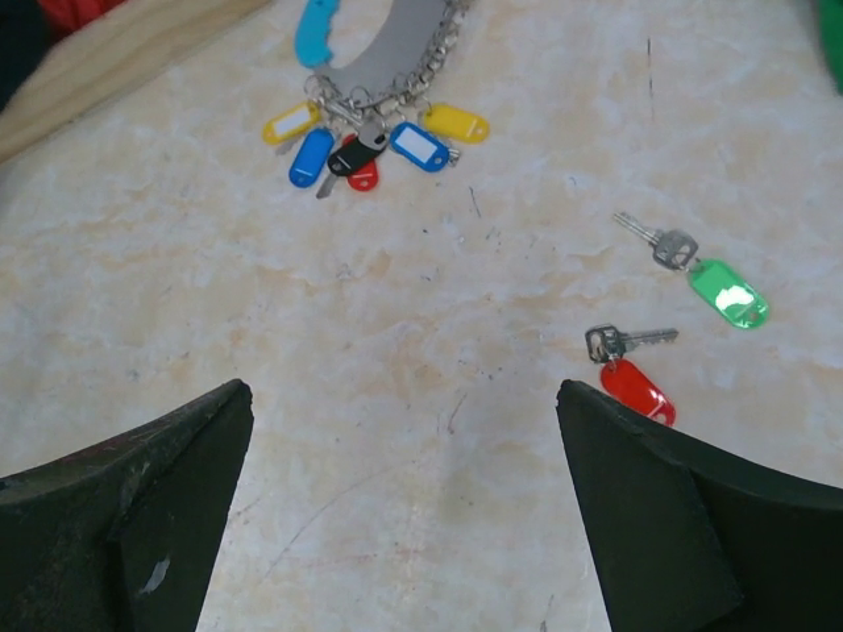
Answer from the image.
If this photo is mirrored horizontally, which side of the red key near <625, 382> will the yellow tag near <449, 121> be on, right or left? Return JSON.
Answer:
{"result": "right"}
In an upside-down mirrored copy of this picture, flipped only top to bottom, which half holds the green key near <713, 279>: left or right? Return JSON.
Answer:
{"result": "right"}
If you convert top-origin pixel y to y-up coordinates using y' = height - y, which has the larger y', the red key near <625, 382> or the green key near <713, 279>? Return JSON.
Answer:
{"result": "the green key"}
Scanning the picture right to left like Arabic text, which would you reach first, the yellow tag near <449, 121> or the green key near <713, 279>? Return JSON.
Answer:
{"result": "the green key"}
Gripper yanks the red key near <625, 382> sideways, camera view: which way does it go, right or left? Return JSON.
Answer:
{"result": "left"}
